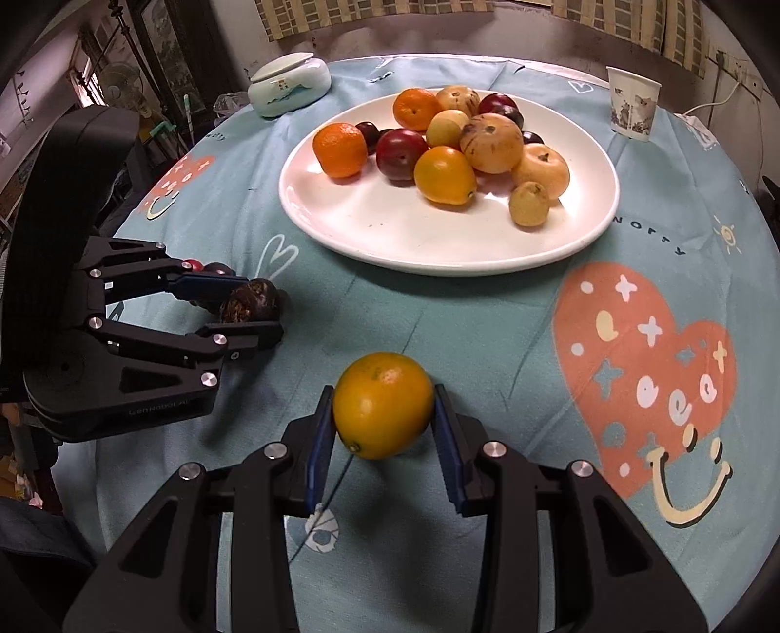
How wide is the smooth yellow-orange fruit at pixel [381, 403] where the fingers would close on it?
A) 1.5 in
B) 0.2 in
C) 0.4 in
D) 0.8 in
A
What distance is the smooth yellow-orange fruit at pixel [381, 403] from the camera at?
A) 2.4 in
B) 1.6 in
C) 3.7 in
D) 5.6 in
C
